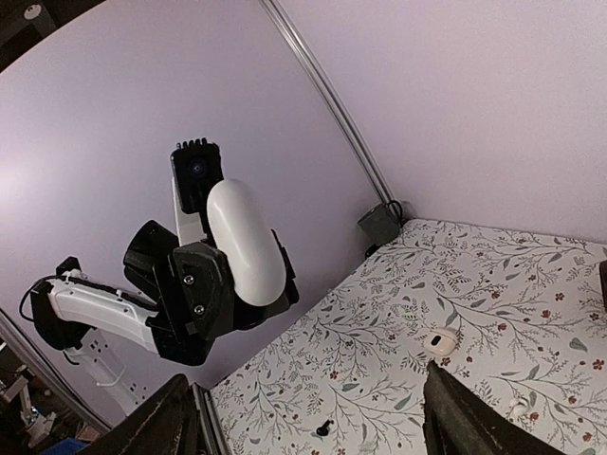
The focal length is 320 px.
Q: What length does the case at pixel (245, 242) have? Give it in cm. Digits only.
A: 6.5
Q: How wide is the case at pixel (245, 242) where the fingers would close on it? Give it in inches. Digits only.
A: 1.0
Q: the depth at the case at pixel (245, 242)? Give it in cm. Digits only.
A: 14.7
